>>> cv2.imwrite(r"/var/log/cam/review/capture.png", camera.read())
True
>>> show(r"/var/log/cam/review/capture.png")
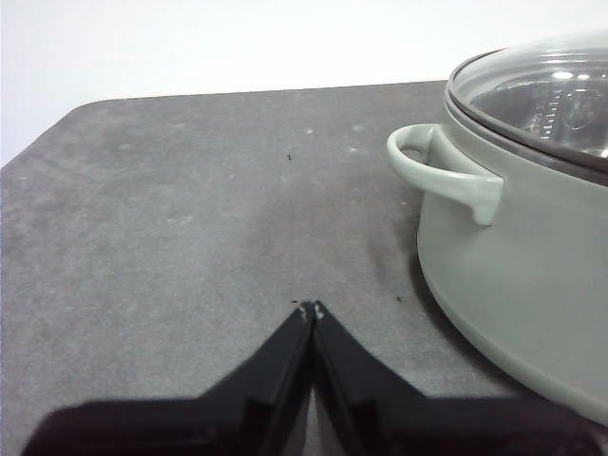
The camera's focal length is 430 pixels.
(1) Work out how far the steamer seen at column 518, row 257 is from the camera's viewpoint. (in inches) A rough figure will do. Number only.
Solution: 8
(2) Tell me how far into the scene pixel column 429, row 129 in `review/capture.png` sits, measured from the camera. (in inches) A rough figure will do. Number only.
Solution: 9
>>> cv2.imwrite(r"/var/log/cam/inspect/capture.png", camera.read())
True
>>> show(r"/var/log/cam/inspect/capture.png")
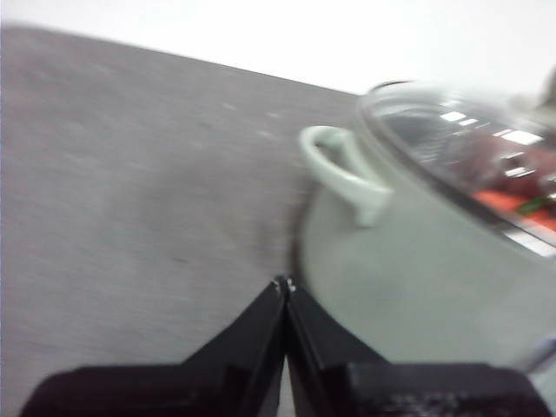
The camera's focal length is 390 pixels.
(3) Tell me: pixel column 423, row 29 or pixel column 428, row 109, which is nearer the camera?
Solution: pixel column 428, row 109
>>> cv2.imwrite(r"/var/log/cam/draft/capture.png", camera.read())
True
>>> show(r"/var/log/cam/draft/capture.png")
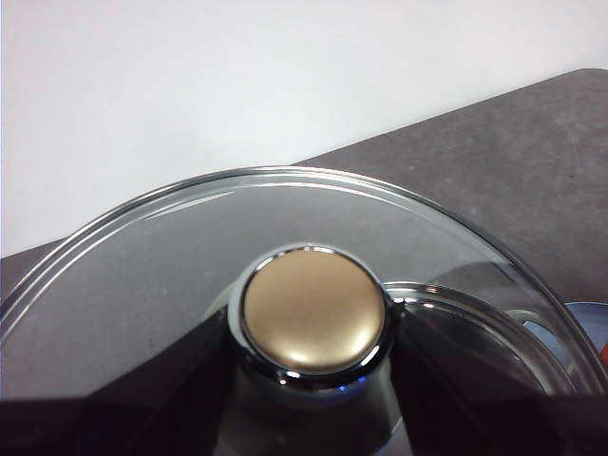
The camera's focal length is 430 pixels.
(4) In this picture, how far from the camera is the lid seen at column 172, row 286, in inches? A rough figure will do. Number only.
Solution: 7
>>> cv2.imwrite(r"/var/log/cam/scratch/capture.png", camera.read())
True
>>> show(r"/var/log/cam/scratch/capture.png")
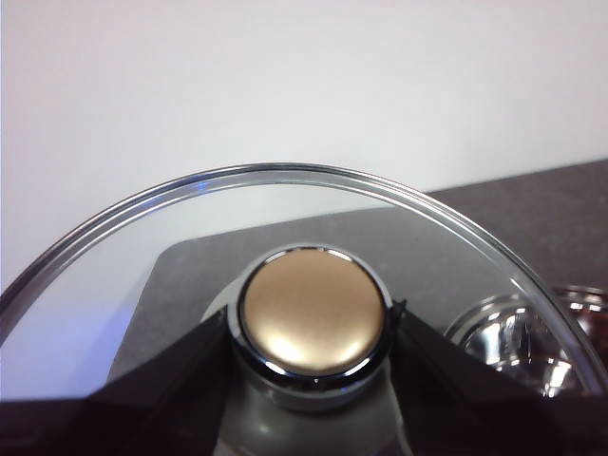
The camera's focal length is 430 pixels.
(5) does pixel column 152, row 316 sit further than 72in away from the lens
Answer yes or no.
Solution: No
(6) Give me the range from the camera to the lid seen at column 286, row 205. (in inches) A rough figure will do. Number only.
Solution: 35
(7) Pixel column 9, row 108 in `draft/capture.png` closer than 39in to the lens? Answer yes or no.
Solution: Yes
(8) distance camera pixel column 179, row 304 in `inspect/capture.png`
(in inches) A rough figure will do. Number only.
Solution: 10
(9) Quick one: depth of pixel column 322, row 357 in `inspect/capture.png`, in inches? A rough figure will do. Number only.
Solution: 3
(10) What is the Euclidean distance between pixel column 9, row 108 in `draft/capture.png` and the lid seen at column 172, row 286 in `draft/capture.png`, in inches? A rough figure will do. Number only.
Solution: 23
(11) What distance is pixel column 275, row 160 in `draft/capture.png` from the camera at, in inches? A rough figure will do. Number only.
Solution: 32
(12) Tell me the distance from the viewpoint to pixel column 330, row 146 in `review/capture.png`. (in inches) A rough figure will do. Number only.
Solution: 21
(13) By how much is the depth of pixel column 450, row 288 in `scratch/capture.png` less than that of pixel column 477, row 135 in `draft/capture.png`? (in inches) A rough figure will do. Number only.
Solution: 8
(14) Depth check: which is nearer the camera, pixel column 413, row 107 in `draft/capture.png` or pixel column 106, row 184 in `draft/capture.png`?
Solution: pixel column 106, row 184 in `draft/capture.png`
